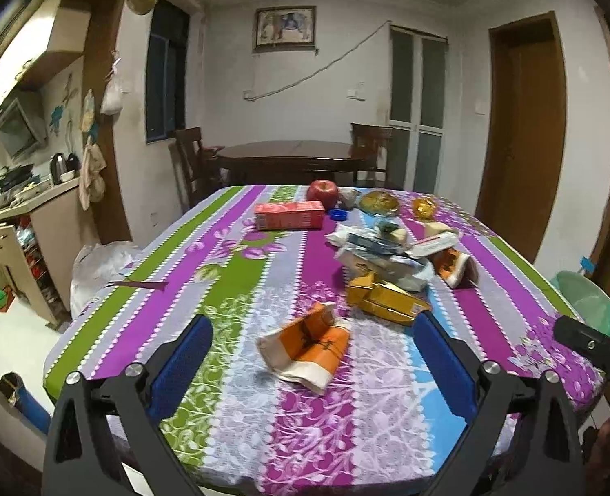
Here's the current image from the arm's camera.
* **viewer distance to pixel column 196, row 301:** 29 centimetres
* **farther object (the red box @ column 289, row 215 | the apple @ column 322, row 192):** The apple
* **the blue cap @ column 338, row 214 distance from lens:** 56 centimetres
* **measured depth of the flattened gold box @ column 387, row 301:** 26 centimetres
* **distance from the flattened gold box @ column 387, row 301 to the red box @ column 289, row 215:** 27 centimetres
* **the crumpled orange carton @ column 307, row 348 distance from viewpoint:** 23 centimetres
